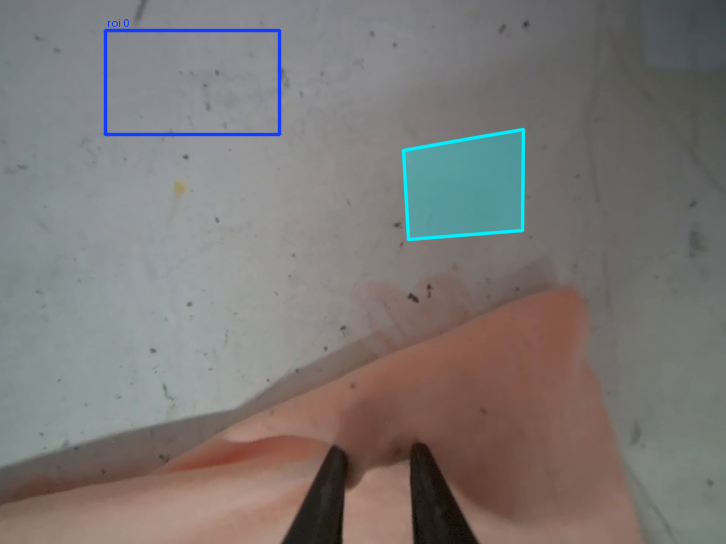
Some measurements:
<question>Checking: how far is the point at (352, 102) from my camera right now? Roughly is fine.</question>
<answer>92 mm</answer>
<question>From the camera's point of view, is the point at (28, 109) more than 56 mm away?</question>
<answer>yes</answer>
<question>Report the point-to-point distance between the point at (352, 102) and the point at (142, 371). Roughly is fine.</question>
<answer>114 mm</answer>
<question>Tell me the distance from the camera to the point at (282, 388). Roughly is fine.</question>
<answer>106 mm</answer>
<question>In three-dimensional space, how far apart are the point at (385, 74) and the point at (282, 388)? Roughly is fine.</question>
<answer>98 mm</answer>
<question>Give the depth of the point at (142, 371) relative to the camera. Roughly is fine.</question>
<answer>115 mm</answer>
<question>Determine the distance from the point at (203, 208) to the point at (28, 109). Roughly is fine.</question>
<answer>68 mm</answer>
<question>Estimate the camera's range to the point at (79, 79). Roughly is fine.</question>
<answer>107 mm</answer>
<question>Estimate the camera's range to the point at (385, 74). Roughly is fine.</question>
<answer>90 mm</answer>
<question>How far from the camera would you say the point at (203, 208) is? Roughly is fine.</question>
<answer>104 mm</answer>
